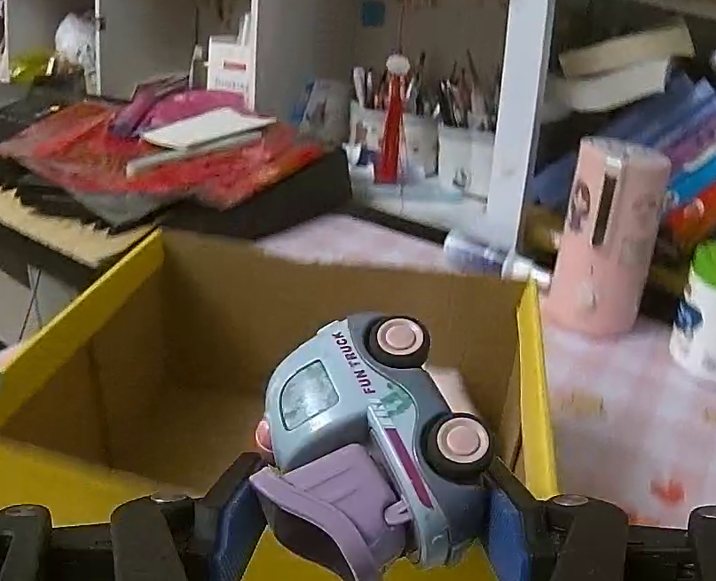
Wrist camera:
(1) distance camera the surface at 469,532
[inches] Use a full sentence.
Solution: In camera coordinates, the surface at 469,532 has a depth of 4.7 in.
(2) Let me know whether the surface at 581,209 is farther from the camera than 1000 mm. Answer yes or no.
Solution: No.
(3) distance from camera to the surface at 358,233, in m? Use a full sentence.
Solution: In camera coordinates, the surface at 358,233 has a depth of 0.754 m.
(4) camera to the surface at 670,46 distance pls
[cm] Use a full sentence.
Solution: The surface at 670,46 is at a depth of 57.5 cm.
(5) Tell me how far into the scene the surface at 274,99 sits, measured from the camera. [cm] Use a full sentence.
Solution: In this image, the depth of the surface at 274,99 is roughly 93.5 cm.
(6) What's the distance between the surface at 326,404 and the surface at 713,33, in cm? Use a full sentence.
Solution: The distance of the surface at 326,404 from the surface at 713,33 is about 66.2 cm.
